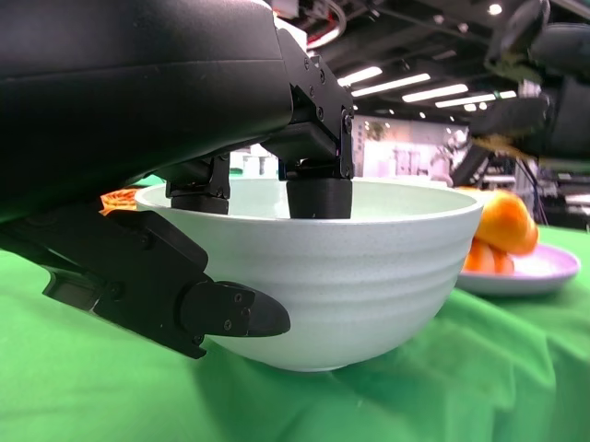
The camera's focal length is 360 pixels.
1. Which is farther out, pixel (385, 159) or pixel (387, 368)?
pixel (385, 159)
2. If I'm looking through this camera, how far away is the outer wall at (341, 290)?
5.7 inches
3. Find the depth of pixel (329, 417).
6.5 inches
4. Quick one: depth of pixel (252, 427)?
6.3 inches
